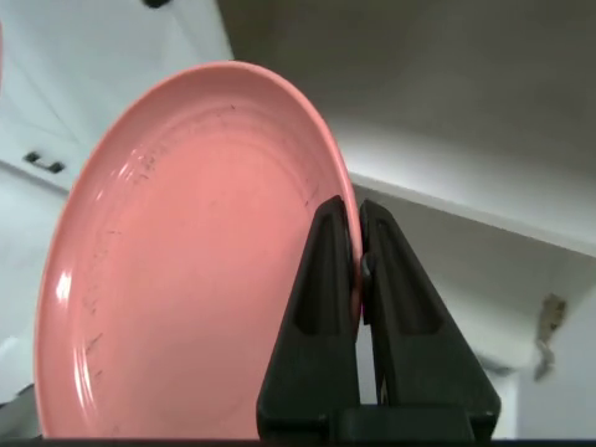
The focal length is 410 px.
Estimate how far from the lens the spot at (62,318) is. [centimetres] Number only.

19.3

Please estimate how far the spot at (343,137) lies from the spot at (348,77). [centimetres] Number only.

11.2

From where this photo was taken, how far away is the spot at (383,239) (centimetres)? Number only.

10.3

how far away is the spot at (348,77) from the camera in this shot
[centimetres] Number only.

50.9

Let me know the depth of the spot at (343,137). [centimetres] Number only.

44.5

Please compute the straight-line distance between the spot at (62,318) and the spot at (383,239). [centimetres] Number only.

16.4

